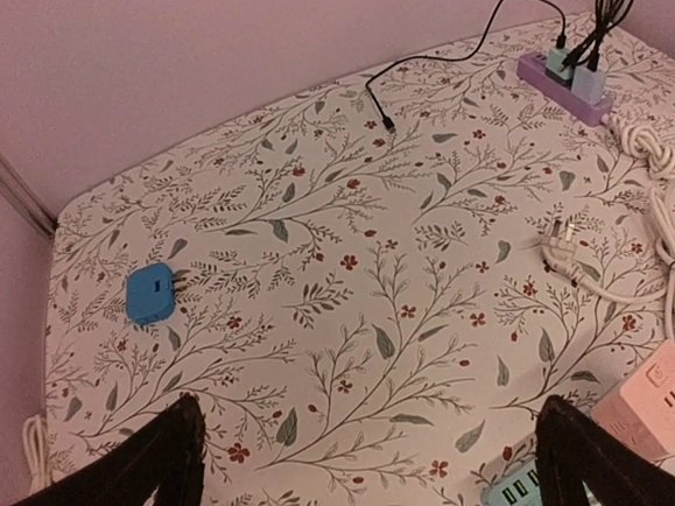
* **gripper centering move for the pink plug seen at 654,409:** right 6.9 inches; down 3.8 inches
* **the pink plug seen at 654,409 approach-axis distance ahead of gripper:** 2.2 inches
